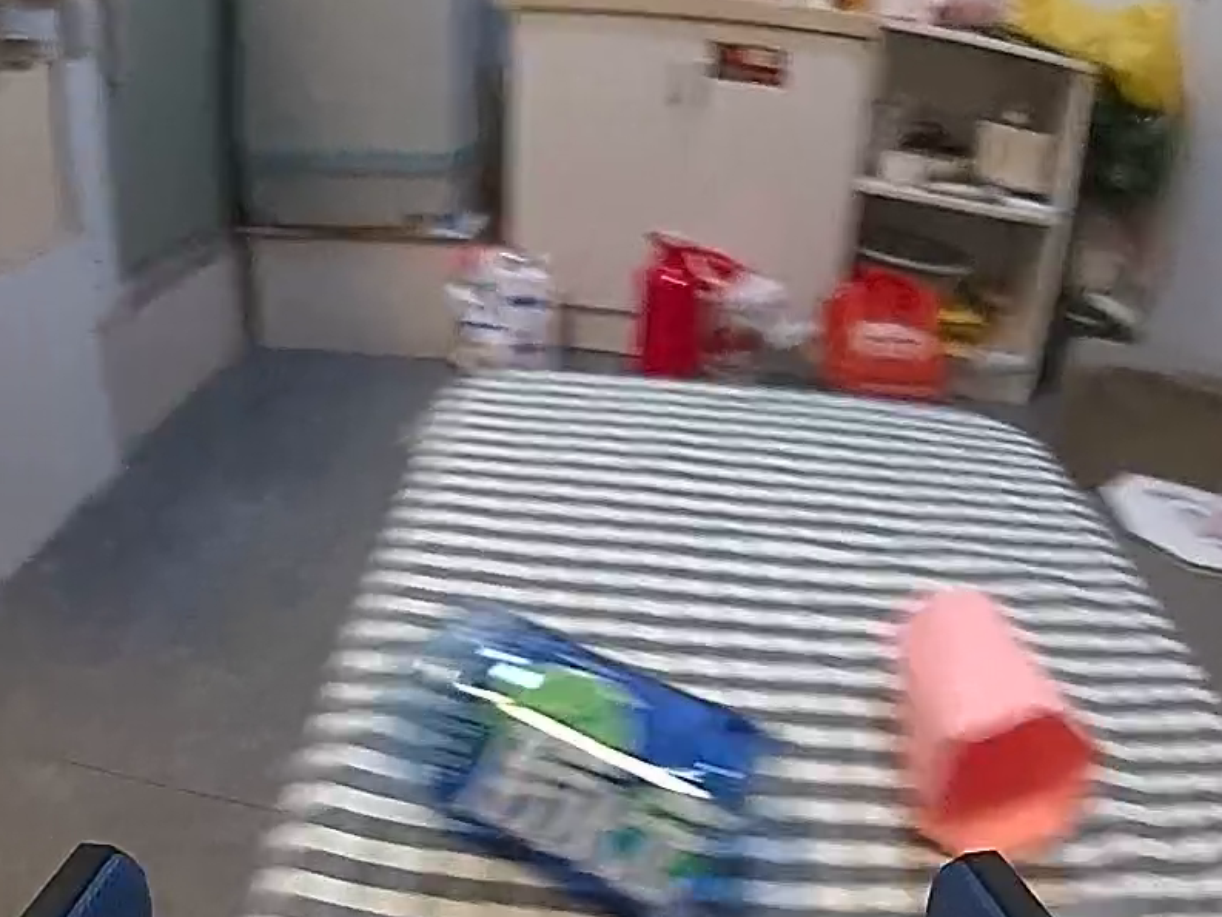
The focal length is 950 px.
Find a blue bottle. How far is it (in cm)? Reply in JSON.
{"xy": [595, 772], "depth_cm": 25.6}
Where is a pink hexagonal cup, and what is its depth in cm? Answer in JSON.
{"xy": [979, 743], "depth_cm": 27.6}
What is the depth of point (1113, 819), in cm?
30.8
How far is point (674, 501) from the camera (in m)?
0.494
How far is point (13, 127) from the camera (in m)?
1.104
